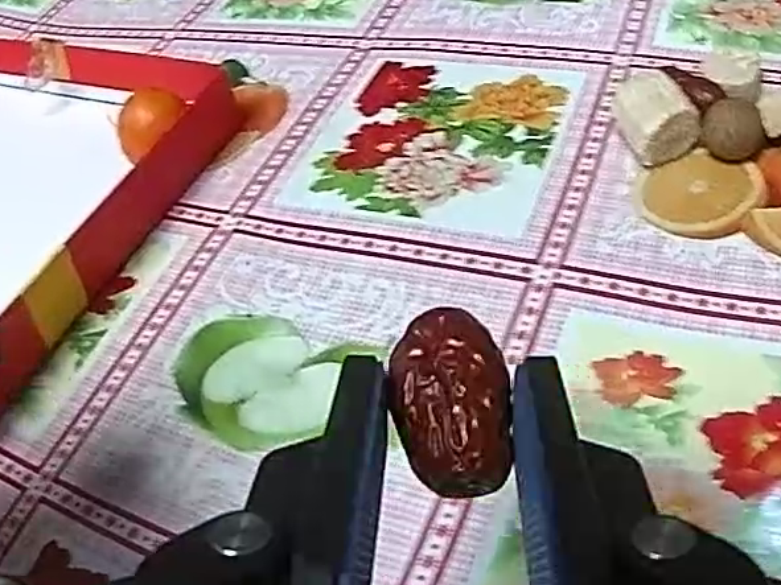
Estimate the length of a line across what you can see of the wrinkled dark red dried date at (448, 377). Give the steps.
Actual size: about 2.7 cm
Edge pixels: (447, 308), (451, 496)
Size in the image = sqrt((451 - 447)^2 + (496 - 308)^2) = 188 px
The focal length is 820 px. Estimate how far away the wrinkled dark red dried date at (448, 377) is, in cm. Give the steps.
Distance from the camera = focal length * actual size / size in the image = 820 * 2.7 / 188 = 11.8 cm
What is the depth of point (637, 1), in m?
0.346
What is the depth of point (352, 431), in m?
0.096
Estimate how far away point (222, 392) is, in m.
0.223
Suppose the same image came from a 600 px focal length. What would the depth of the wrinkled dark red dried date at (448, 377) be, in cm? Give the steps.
Distance from the camera = focal length * actual size / size in the image = 600 * 2.7 / 188 = 8.6 cm
